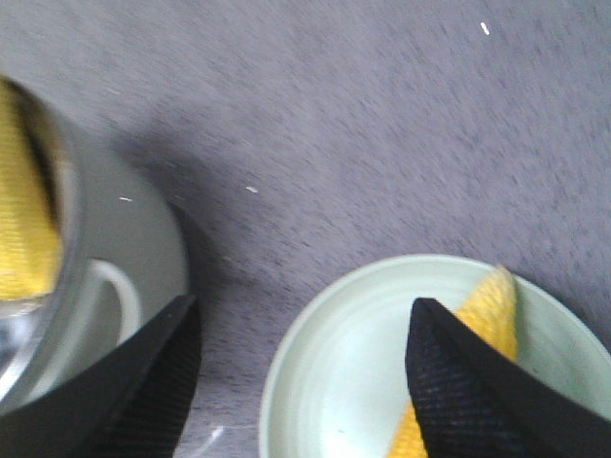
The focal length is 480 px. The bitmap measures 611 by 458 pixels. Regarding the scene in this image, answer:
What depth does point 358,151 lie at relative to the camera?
36.3cm

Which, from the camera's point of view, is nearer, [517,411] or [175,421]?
[517,411]

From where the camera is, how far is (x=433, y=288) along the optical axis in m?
0.298

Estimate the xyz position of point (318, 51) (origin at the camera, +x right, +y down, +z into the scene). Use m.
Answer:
(0.011, -0.153, 0.409)

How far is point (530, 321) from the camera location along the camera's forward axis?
26.7 cm

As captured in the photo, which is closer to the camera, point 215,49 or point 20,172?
point 20,172

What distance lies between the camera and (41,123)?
270mm

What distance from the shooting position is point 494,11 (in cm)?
38.0

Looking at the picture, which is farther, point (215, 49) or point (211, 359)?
point (215, 49)

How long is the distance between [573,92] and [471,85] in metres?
0.069

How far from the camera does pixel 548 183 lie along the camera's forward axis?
316 mm

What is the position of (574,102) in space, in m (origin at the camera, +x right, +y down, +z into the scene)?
(0.187, -0.088, 0.334)

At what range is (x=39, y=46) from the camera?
0.494 meters

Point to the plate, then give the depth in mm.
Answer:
(327, 383), 298 mm

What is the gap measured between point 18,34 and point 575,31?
0.532 metres

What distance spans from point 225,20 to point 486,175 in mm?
280

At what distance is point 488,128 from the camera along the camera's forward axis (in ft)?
1.126

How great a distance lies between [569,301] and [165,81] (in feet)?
1.182

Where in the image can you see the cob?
(486,311)
